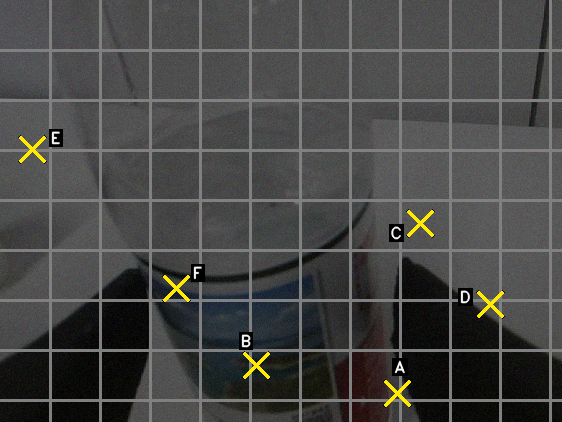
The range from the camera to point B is 10.8 centimetres.
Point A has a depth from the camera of 20.0 centimetres.
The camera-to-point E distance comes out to 47.0 centimetres.
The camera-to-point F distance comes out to 10.0 centimetres.
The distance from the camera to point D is 22.8 centimetres.
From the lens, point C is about 28.3 centimetres away.
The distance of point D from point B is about 16.1 centimetres.
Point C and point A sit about 11.4 centimetres from each other.
